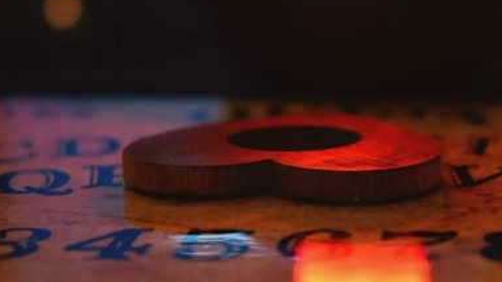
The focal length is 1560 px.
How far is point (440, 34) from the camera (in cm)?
48.3
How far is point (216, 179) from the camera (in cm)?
38.5
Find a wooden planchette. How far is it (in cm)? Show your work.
Location: (287, 160)
Endpoints: (124, 162), (438, 160)
Apparent size = √((438 − 124)² + (162 − 160)²) = 314 px
True size ≈ 7.8 cm
Distance from the camera = focal length × true size / apparent size = 1560 × 7.8 / 314 = 38.8 cm
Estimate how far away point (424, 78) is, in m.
0.493
